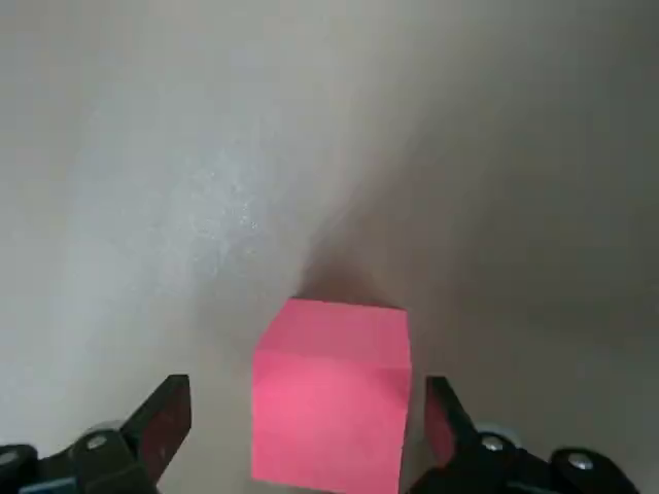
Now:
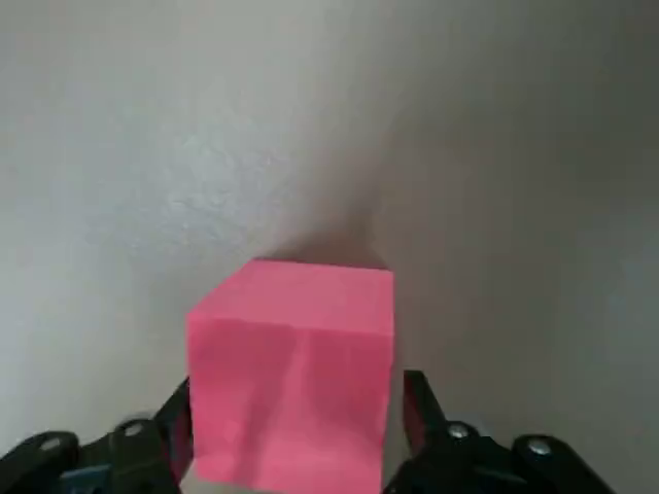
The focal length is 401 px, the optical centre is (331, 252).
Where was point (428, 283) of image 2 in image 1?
[431, 319]
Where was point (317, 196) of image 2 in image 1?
[340, 249]
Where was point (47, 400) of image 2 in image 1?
[104, 417]
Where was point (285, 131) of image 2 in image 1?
[315, 197]
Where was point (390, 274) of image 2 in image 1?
[405, 313]
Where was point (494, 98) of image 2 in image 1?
[482, 175]
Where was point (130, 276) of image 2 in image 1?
[181, 312]
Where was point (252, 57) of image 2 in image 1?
[289, 140]
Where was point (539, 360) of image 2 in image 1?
[522, 381]
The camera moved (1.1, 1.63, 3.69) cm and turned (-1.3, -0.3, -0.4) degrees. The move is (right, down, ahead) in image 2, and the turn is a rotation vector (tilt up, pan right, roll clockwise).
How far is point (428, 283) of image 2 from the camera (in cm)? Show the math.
Same point in image 1: (431, 319)
Lens distortion: small
Without the rotation = (431, 319) rotated by (1.3, 0.3, 0.4) degrees = (432, 310)
Disparity in y = 310 - 283 = 27 px
Pixels from centre = 310 - 252 = 58 px
Depth = (focal length · move down - pixels from centre · move ahead) / disparity = (401 · 1.63 - 58 · 3.69) / 27 = (653.63 - 214.02) / 27 = 439.61 / 27 = 16.3 cm
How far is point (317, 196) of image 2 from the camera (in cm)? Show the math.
Same point in image 1: (340, 249)
Lens distortion: small
Without the rotation = (340, 249) rotated by (1.3, 0.3, 0.4) degrees = (342, 240)
Disparity in y = 240 - 196 = 44 px
Pixels from centre = 240 - 252 = -12 px
Depth = (focal length · move down - pixels from centre · move ahead) / disparity = (401 · 1.63 - (-12) · 3.69) / 44 = (653.63 - (-44.28)) / 44 = 697.91 / 44 = 15.9 cm
